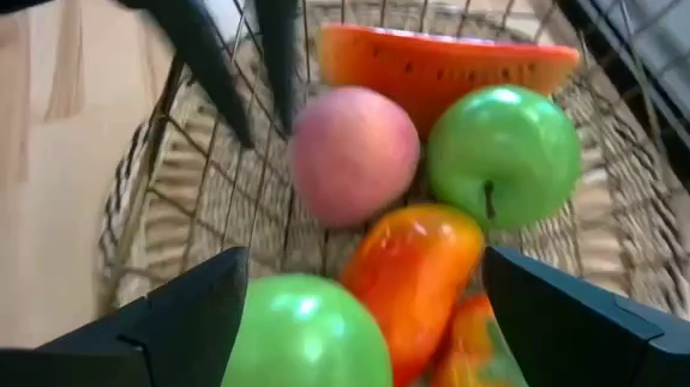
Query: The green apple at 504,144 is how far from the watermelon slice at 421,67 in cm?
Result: 6.1 cm
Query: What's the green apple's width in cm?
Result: Close to 7.5 cm.
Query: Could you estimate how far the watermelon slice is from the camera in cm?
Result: About 20.9 cm from the camera.
